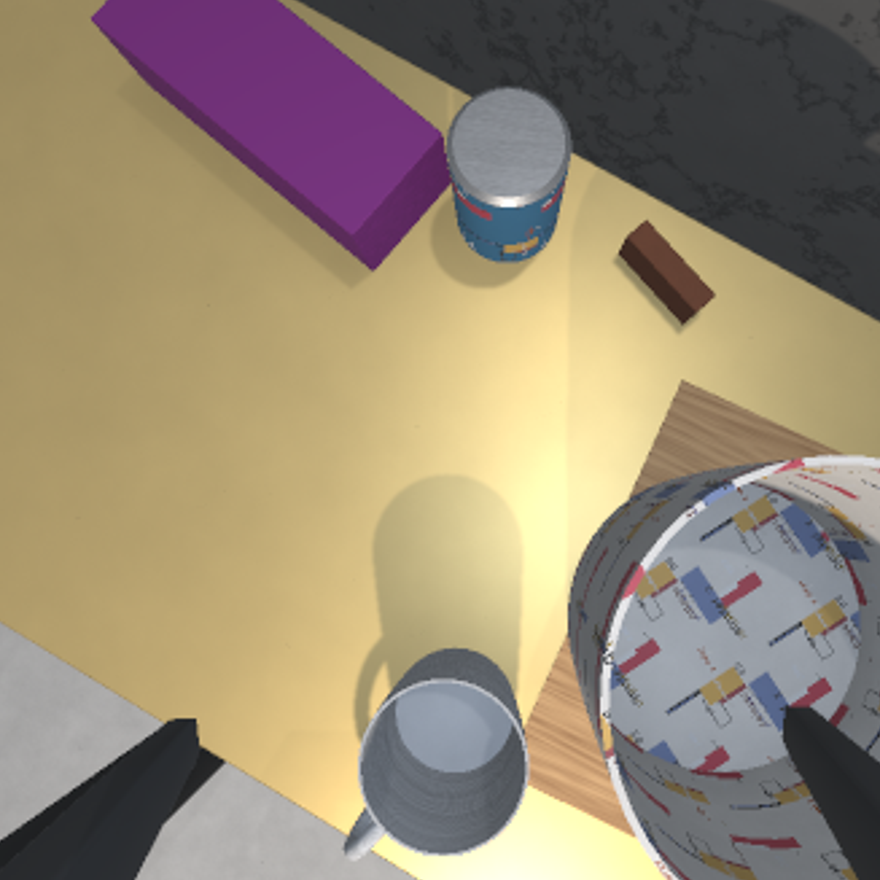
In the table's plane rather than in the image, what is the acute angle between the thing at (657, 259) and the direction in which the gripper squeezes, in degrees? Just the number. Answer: 50
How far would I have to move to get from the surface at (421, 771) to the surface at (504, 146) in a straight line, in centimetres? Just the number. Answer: 40.3
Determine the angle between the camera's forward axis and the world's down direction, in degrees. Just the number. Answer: 6
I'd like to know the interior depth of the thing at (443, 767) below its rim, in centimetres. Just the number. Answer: 9.7
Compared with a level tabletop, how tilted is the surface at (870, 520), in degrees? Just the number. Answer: 89
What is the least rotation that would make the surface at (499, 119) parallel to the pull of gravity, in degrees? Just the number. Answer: 90
